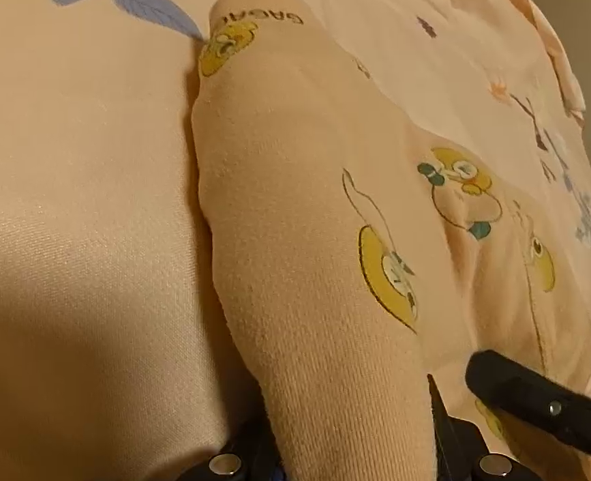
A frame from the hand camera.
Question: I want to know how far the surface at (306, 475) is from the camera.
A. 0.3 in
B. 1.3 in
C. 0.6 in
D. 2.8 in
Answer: D

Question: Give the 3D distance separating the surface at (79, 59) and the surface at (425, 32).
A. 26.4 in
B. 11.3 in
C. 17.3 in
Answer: B

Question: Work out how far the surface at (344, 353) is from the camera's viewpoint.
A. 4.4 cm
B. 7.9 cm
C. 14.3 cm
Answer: B

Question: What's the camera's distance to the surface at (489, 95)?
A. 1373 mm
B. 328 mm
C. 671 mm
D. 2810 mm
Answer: B

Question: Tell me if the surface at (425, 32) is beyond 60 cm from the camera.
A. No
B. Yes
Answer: A

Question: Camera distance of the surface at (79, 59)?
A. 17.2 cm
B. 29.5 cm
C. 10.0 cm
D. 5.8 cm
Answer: C

